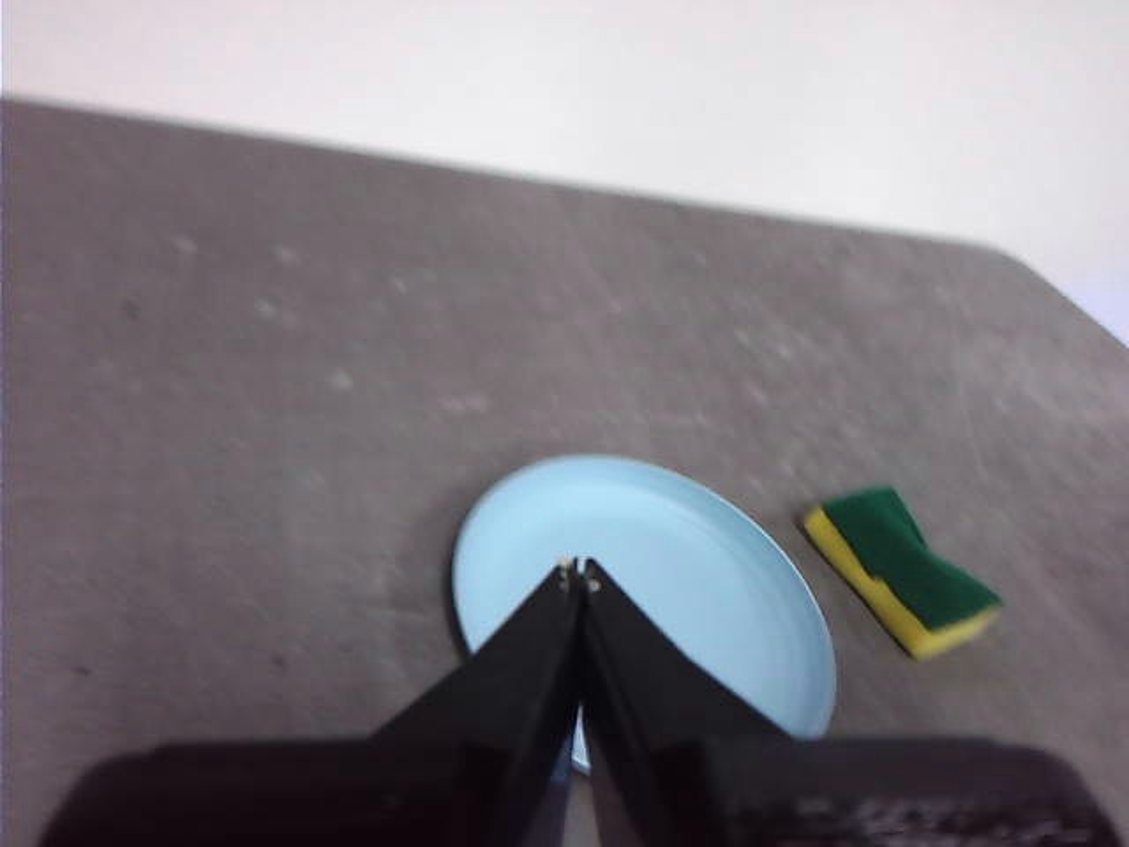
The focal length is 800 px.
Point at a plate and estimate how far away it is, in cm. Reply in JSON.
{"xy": [706, 584], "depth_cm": 44.6}
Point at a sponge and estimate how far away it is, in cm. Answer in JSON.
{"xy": [900, 569], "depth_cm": 46.7}
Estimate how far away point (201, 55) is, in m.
0.64
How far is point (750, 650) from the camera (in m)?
0.42
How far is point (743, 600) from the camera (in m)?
0.44
